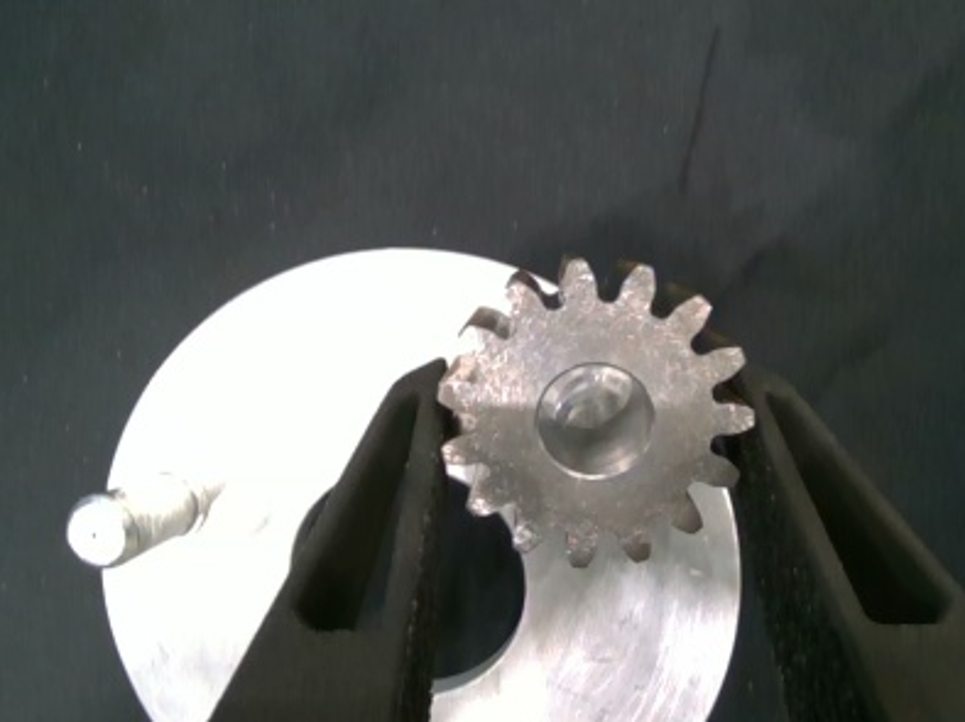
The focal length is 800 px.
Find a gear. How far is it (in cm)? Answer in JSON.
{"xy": [579, 397], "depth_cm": 10.6}
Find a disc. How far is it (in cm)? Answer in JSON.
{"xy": [589, 698], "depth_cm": 16.2}
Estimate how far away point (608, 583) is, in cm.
15.7
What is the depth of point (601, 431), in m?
0.11
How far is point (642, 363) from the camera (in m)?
0.10
